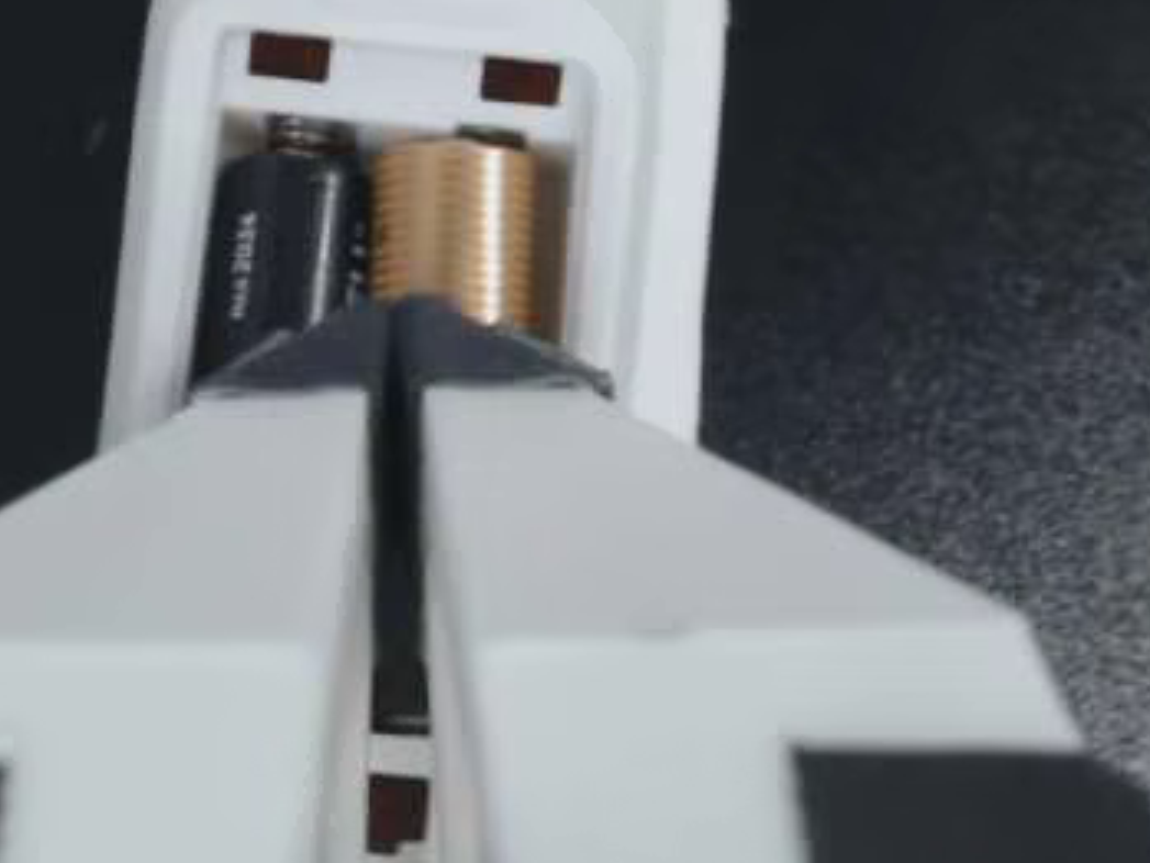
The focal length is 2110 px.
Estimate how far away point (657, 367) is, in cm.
20.5
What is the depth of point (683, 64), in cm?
21.9
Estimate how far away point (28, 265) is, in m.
0.220
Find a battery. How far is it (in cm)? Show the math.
Pixel: (294, 202)
Opposite edges: (208, 243), (363, 259)
Apparent span = √((363 − 208)² + (259 − 243)²) = 156 px
Actual span ≈ 1.4 cm
Depth = focal length × actual span / apparent span = 2110 × 1.4 / 156 = 18.9 cm
